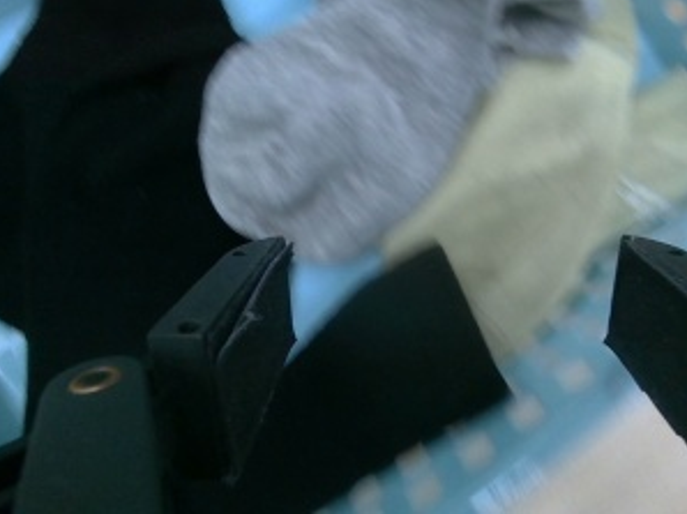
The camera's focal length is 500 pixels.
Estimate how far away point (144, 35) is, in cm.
16.0
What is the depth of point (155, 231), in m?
0.164
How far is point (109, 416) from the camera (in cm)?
5.8
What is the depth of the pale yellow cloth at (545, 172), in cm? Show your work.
True size: about 6.3 cm
Edges: (485, 106), (604, 237)
Size in the image = sqrt((604 - 485)^2 + (237 - 106)^2) = 177 px
Depth = focal length * true size / size in the image = 500 * 6.3 / 177 = 17.8 cm
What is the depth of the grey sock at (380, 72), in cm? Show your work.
True size: about 6.6 cm
Edges: (317, 9), (455, 148)
Size in the image = sqrt((455 - 317)^2 + (148 - 9)^2) = 196 px
Depth = focal length * true size / size in the image = 500 * 6.6 / 196 = 16.8 cm
